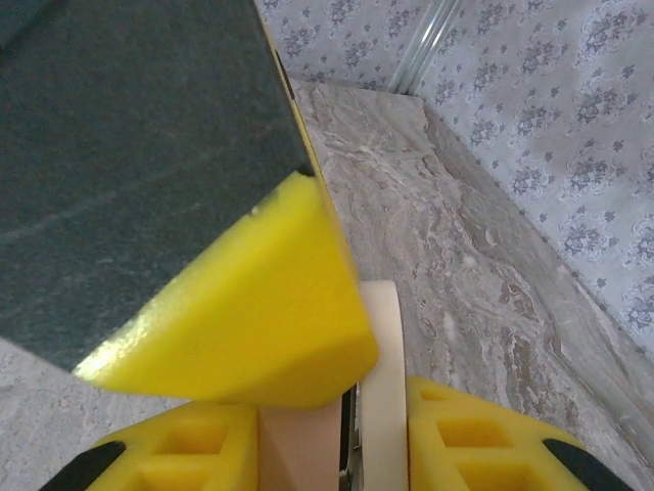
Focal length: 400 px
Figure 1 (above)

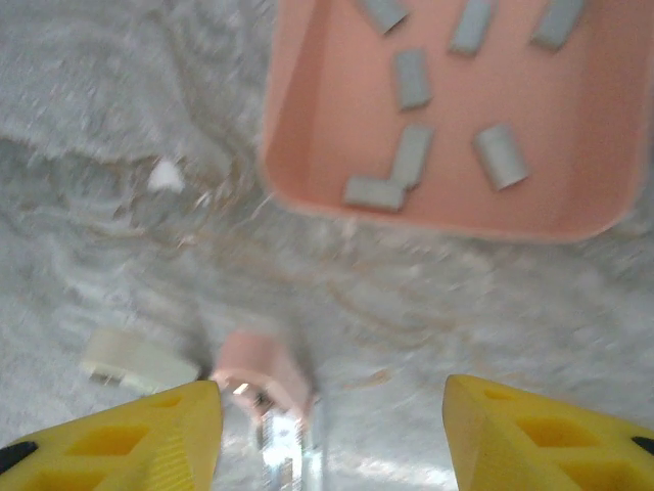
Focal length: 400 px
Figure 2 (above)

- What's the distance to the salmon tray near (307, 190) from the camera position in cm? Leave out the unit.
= 19.3
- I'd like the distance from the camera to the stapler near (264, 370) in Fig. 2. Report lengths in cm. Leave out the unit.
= 13.3
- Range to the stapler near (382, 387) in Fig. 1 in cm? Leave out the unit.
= 6.8
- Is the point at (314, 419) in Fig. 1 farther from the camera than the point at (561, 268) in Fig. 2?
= no
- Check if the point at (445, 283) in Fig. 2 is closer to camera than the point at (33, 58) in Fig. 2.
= yes
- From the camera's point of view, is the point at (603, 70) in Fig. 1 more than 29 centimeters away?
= yes
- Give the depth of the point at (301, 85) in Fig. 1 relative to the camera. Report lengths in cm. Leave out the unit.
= 60.7
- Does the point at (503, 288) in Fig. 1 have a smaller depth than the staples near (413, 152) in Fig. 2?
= no
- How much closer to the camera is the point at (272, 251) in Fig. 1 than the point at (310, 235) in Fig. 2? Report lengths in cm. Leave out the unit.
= 15.1
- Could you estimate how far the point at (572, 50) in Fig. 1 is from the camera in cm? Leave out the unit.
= 52.6
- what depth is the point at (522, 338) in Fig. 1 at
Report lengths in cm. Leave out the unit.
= 41.7
